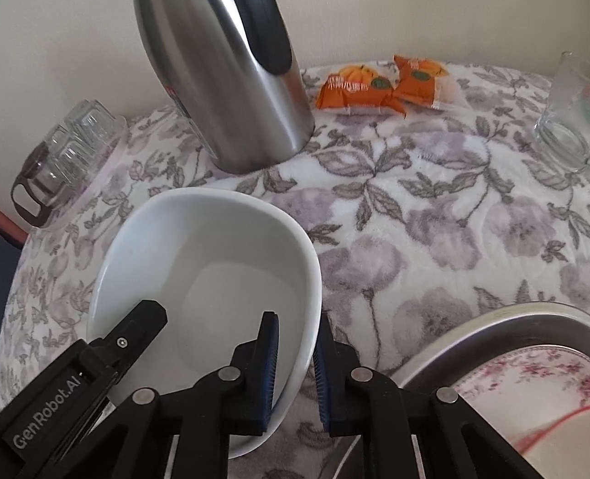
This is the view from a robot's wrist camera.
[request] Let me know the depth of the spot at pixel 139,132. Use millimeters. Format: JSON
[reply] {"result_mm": 414}
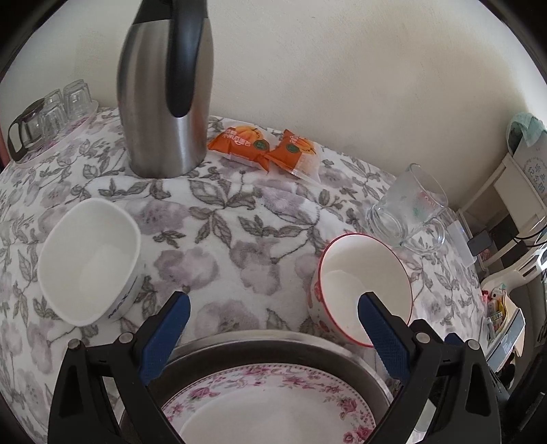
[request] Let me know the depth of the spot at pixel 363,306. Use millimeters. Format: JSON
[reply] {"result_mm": 100}
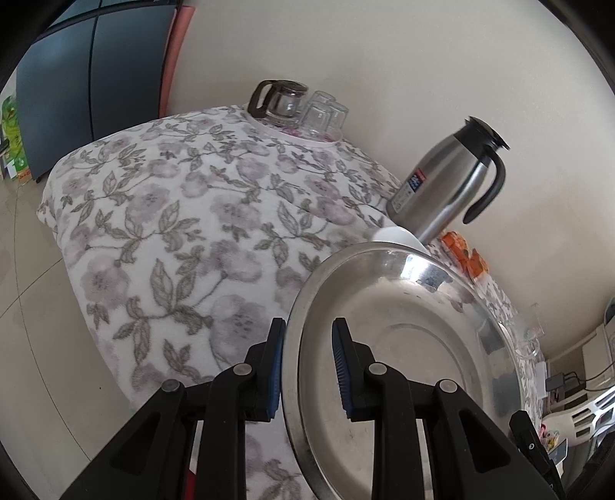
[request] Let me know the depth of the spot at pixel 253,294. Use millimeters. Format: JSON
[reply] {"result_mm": 256}
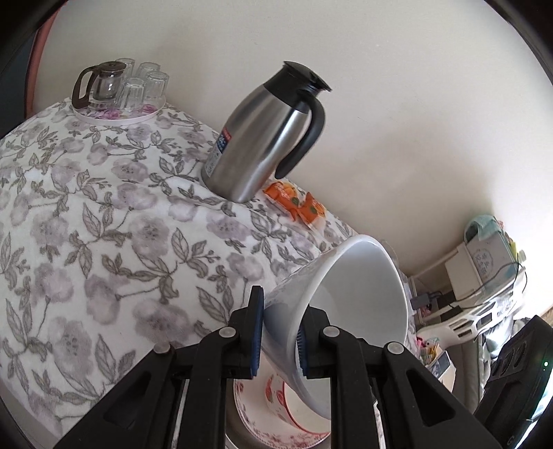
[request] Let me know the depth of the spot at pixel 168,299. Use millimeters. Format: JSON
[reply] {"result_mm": 241}
